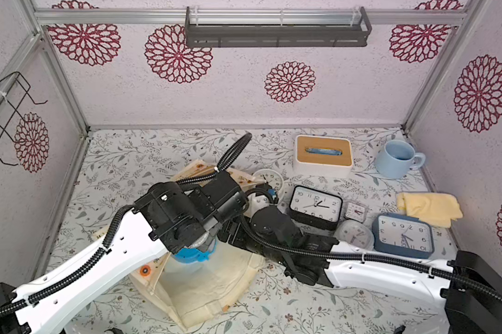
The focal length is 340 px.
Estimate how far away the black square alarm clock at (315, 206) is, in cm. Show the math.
True size ≈ 15.1 cm
Endpoints: (289, 198), (341, 215)
Apparent size = √((341 − 289)² + (215 − 198)²) = 55 px
Distance = focal length × true size ÷ apparent size = 340 × 15.1 ÷ 55 = 93.3 cm
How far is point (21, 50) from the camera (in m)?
0.903
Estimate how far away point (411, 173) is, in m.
1.106
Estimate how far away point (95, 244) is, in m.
0.431
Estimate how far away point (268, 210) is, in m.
0.621
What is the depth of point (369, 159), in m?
1.144
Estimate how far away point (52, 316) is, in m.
0.400
